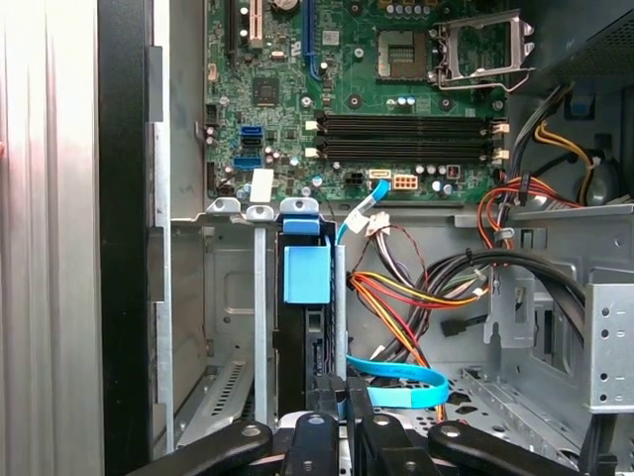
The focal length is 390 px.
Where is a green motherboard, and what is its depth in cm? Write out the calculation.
Position in the image: (324, 66)
Edge pixels: (206, 102), (503, 102)
Apparent size = 503 − 206 = 297 px
True size ≈ 24.1 cm
Distance = focal length × true size ÷ apparent size = 390 × 24.1 ÷ 297 = 31.6 cm
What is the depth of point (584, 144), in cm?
33.4
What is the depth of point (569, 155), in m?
0.332
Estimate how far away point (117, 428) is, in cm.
16.0
